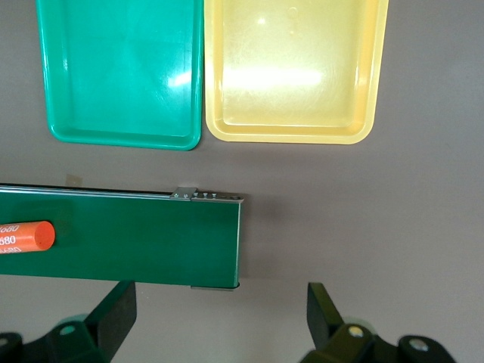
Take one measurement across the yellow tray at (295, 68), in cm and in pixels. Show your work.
Physical size ≈ 26.5 cm
Edge pixels: (205, 72), (380, 72)
Apparent size = 380 - 205 = 175 px
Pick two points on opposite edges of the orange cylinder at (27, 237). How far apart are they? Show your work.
Physical size ≈ 4.6 cm
Edge pixels: (26, 222), (28, 251)
Apparent size = √((28 - 26)² + (251 - 222)²) = 29 px
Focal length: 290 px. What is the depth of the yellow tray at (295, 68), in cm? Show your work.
Distance = focal length × physical size / apparent size = 290 × 26.5 / 175 = 43.9 cm
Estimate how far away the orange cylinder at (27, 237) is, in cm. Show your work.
Distance = focal length × physical size / apparent size = 290 × 4.6 / 29 = 46.0 cm
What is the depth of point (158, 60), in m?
0.468
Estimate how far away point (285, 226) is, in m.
0.530
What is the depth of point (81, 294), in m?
0.579
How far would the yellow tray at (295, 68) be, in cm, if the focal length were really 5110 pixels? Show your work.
Distance = focal length × physical size / apparent size = 5110 × 26.5 / 175 = 773.8 cm
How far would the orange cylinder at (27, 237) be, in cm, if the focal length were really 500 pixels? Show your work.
Distance = focal length × physical size / apparent size = 500 × 4.6 / 29 = 79.3 cm
